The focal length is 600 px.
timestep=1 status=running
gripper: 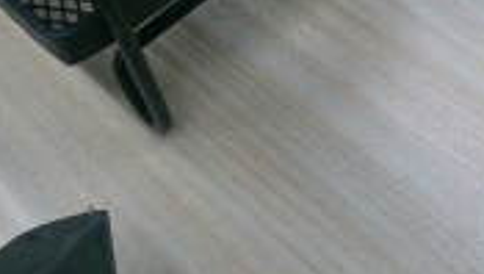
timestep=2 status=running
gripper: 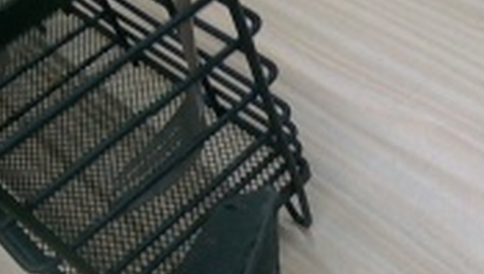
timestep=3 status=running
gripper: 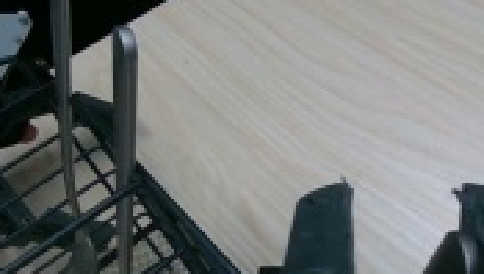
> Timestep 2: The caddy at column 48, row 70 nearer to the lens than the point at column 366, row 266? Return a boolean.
False
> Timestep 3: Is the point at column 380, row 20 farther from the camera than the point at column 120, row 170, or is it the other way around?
The point at column 380, row 20
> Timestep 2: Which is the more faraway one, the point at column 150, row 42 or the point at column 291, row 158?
The point at column 291, row 158
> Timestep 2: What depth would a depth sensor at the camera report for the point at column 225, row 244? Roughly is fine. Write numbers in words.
Eight centimetres
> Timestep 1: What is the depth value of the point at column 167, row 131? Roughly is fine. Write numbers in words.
Twelve centimetres
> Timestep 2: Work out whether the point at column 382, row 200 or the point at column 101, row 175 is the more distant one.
The point at column 101, row 175
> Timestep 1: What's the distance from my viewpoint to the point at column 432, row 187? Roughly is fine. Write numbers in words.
Ten centimetres
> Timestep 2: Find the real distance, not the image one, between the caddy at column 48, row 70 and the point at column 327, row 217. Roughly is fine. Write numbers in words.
Sixteen centimetres
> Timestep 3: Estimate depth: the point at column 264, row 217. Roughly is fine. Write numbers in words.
Thirty-five centimetres
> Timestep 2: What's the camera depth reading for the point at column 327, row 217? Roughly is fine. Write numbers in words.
Twenty-two centimetres
